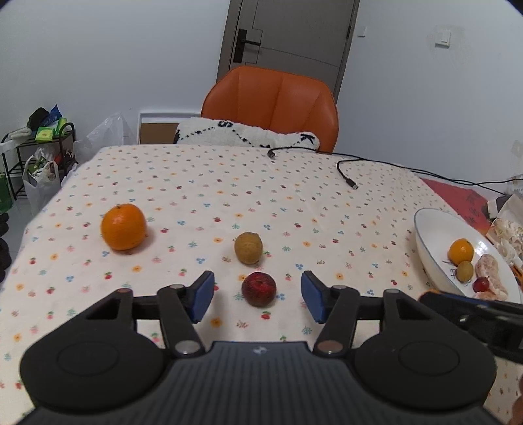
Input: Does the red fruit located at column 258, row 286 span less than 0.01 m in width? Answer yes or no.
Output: No.
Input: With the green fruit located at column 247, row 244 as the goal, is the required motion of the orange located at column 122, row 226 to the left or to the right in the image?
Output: Right.
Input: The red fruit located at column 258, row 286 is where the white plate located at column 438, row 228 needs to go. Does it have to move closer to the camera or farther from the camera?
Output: Closer.
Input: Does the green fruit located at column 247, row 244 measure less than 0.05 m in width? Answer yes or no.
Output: Yes.
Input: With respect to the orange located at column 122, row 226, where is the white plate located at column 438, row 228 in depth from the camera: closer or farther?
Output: Farther.
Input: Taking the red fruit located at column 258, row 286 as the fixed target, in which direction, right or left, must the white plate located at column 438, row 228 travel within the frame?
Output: Left.
